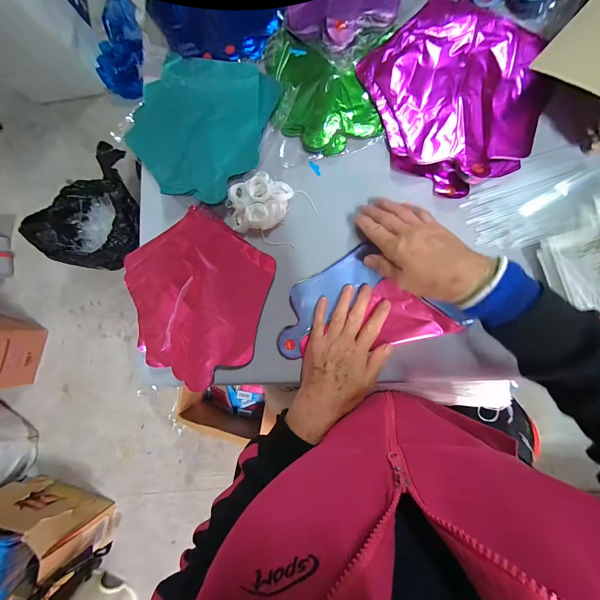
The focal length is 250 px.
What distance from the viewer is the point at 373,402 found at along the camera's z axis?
34.9 cm

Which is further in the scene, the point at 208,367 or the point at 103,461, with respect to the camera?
the point at 103,461

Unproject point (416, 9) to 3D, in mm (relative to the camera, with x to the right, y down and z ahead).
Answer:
(176, -439, 382)

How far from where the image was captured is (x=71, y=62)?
3.833 ft

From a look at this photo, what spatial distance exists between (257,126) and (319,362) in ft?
1.210

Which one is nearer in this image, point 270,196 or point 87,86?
point 270,196

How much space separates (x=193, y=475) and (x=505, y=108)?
150.2 cm

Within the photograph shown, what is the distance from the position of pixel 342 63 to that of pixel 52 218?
1.084 meters

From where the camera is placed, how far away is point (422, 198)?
0.364 metres

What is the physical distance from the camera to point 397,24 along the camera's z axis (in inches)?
15.08

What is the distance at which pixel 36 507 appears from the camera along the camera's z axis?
0.976 m

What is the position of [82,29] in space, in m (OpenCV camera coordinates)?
(-1.004, -1.245, 1.163)

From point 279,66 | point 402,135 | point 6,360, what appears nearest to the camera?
point 402,135

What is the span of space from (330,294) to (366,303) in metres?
0.052

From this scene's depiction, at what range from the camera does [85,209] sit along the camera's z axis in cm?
94.0

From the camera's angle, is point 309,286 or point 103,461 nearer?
point 309,286

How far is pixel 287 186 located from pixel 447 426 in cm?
38.7

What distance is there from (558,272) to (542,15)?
0.365 m

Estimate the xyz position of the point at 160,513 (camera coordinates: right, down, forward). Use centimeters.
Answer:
(-60.9, 93.0, 110.1)

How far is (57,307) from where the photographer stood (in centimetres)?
129.5

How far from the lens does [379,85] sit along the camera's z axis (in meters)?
0.374

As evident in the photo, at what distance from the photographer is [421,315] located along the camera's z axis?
13.57 inches

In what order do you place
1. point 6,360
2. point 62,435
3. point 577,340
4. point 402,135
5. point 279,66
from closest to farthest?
1. point 577,340
2. point 402,135
3. point 279,66
4. point 6,360
5. point 62,435
